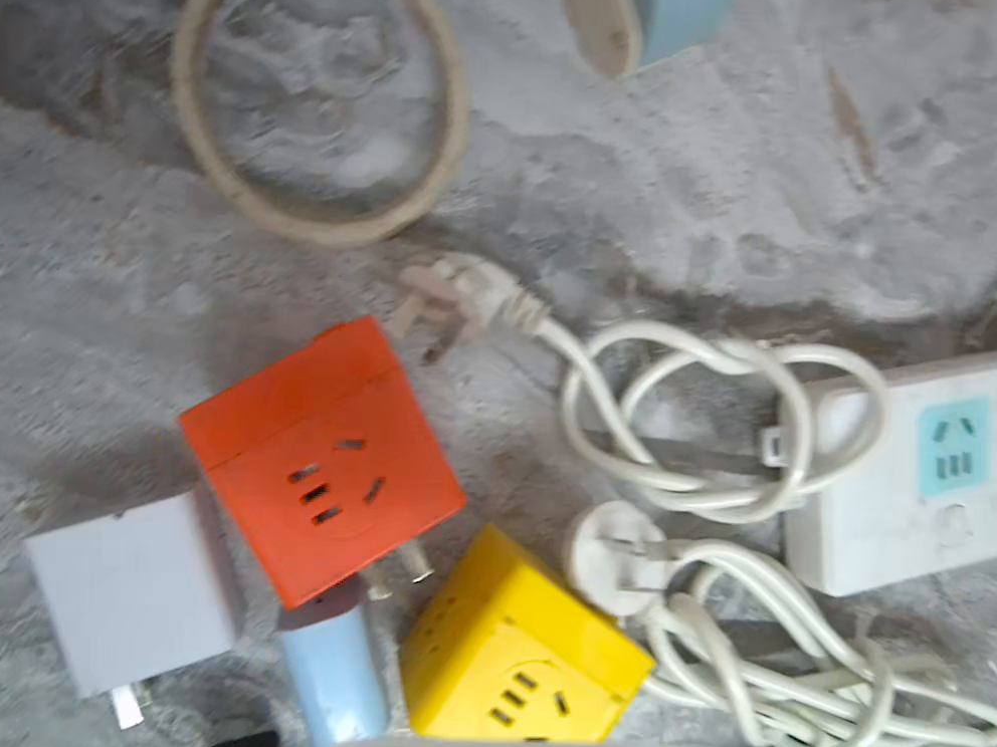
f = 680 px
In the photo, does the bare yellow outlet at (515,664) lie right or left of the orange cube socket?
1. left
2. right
2

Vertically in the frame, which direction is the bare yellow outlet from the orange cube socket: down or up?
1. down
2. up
1

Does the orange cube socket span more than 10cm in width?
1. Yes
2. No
2

